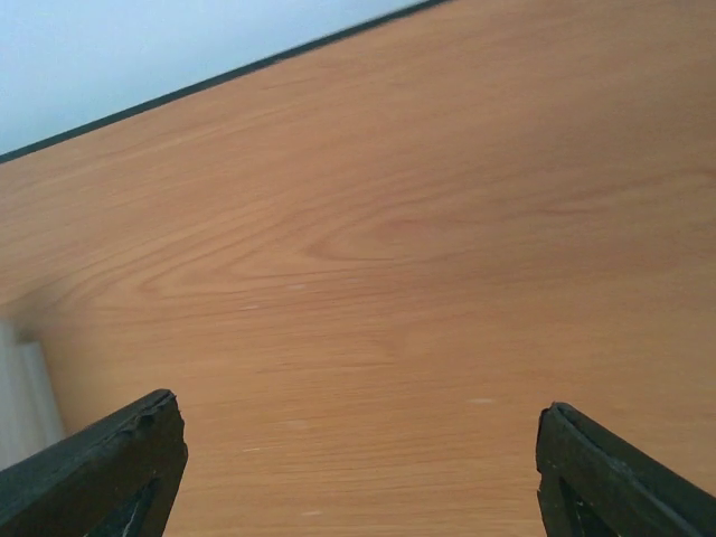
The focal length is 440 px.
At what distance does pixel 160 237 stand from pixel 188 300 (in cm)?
7.0

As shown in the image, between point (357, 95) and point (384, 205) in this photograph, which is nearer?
point (384, 205)

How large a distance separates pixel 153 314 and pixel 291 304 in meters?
0.116

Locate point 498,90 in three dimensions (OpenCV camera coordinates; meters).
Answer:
(0.093, -0.117, 0.288)

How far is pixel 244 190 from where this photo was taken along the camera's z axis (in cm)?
33.7

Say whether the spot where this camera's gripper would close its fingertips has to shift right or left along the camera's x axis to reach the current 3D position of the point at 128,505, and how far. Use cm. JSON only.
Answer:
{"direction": "left", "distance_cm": 4.3}

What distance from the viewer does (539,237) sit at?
240 millimetres

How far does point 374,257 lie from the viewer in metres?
0.273

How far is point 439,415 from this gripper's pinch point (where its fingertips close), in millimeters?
141

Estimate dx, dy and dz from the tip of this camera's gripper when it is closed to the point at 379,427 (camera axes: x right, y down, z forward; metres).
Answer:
(0.010, 0.053, 0.136)

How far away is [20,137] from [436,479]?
57.8 centimetres

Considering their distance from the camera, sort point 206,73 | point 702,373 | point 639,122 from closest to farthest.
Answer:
point 702,373
point 639,122
point 206,73

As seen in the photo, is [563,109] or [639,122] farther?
[563,109]

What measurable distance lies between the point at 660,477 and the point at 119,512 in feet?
0.287

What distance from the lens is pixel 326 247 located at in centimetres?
28.9

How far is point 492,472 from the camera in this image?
0.673 ft

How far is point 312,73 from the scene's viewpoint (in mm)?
360

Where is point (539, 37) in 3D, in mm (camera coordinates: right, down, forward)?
(123, -154, 292)

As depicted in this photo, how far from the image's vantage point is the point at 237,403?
0.879ft

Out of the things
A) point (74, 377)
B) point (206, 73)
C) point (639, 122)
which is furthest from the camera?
point (206, 73)

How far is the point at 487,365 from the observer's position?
0.225m

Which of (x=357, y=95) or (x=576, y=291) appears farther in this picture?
(x=357, y=95)

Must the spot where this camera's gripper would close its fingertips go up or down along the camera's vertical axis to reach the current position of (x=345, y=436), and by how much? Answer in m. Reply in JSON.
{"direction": "down", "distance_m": 0.060}

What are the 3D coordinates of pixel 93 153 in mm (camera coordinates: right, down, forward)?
(-265, -113, 436)

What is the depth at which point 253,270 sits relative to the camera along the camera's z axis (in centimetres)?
30.4

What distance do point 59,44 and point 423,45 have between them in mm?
332

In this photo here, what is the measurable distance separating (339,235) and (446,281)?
79 mm
